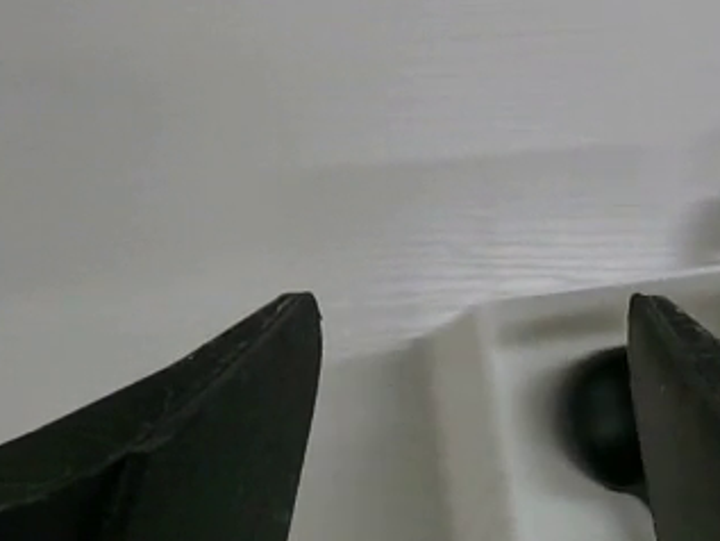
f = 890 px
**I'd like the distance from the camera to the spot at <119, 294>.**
0.312m

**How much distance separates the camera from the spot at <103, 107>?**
0.322m

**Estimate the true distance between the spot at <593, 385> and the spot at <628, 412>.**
0.014m

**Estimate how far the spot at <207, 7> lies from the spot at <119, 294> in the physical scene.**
0.107m

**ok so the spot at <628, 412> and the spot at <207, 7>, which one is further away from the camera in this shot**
the spot at <207, 7>

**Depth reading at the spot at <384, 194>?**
0.324m

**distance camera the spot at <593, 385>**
0.284m

